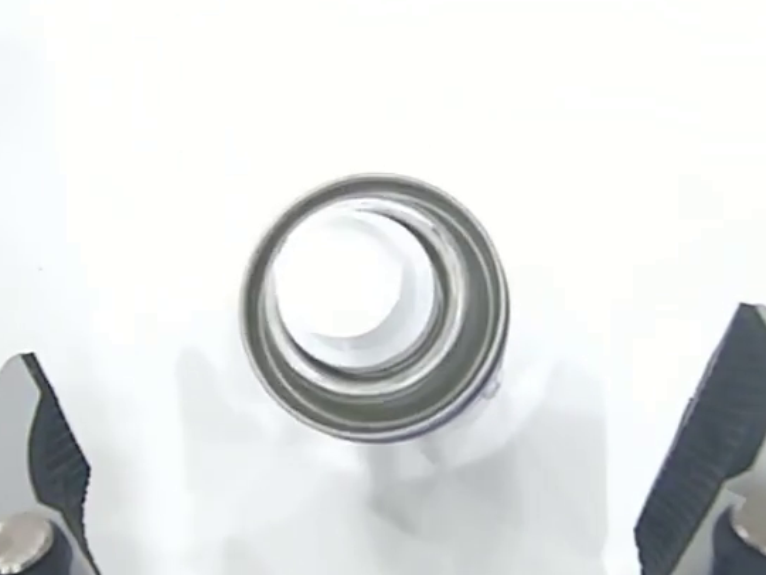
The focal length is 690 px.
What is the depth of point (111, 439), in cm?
21.2
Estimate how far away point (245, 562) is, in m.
0.202
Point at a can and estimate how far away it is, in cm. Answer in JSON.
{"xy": [375, 300], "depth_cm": 9.3}
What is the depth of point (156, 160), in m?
0.223
